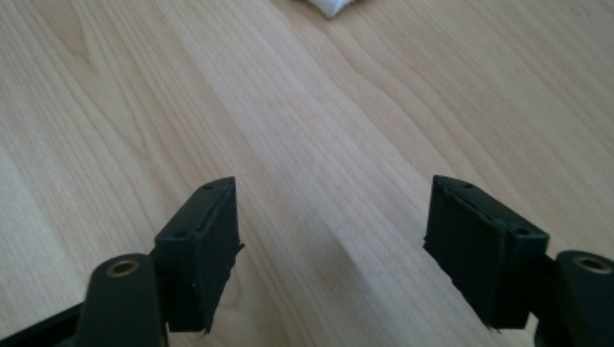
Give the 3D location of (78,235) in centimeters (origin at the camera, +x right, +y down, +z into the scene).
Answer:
(-7.9, 2.2, 10.9)

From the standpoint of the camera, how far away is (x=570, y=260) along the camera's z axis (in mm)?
63

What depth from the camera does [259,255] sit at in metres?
0.121

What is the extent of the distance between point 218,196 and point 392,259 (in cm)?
8.3

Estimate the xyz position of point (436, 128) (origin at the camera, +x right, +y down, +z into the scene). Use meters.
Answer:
(0.066, -0.023, 0.164)

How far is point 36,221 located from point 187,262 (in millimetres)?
81

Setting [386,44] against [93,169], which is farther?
[386,44]

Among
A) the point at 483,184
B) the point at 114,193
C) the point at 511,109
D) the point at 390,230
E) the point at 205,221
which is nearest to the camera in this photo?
the point at 205,221

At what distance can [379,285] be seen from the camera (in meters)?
0.127

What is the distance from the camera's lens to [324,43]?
166 millimetres

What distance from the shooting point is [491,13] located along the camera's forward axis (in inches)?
8.25

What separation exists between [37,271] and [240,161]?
0.077 meters

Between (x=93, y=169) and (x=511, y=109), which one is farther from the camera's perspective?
(x=511, y=109)

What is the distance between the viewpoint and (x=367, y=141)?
0.151 metres

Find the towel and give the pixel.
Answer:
(329, 5)

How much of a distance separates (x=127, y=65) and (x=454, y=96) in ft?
0.532

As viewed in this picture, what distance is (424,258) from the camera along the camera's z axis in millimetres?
136

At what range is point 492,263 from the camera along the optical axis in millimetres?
69
